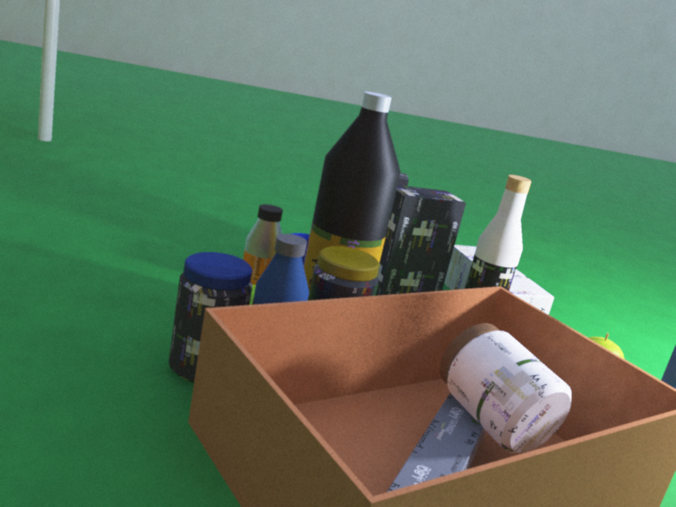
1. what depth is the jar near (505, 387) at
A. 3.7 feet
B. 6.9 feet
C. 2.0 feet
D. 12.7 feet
C
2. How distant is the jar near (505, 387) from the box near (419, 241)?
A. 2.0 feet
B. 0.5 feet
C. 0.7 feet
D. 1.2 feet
D
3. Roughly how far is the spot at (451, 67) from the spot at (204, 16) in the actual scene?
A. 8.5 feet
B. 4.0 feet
B
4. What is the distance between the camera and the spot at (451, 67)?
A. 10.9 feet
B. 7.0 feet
A
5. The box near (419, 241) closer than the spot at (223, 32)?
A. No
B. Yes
B
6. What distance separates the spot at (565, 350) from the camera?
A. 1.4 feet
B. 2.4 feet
B
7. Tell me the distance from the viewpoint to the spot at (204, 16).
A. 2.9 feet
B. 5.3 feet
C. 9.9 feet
C
